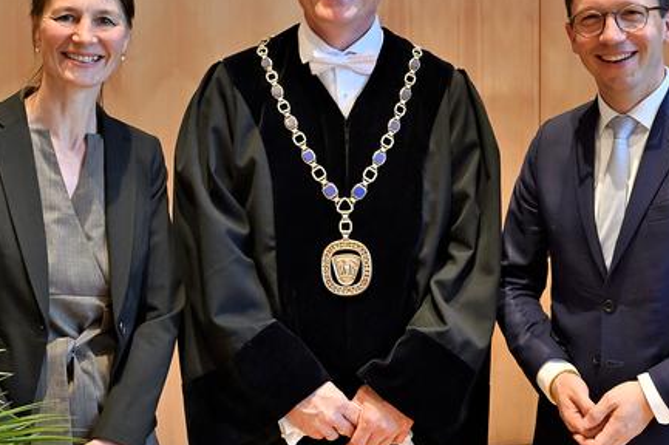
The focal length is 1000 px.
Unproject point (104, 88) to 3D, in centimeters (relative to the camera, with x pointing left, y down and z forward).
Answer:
(98, -57, 422)

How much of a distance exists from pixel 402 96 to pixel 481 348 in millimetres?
606

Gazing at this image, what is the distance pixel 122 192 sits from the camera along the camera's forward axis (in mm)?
2217

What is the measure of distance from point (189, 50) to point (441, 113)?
217 cm

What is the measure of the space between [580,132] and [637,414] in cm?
65

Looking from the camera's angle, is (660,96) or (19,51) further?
(19,51)

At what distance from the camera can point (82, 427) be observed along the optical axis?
7.08ft

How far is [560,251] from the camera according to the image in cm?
226

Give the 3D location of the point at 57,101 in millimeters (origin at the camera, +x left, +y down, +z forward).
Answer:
(611, -268, 2198)

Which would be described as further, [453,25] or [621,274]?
[453,25]

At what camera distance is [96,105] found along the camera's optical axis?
232cm

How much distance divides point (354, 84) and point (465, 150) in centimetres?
30

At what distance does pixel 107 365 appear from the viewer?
2.20 metres

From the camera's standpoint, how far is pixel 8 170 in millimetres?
2127

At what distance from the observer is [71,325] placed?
7.08 ft

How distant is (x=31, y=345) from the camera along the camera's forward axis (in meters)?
2.08

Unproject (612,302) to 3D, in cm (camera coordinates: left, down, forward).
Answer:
(-60, 17, 217)

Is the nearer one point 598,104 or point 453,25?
point 598,104

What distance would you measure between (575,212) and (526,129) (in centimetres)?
246

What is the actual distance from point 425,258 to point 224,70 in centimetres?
66

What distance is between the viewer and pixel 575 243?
2.22 meters
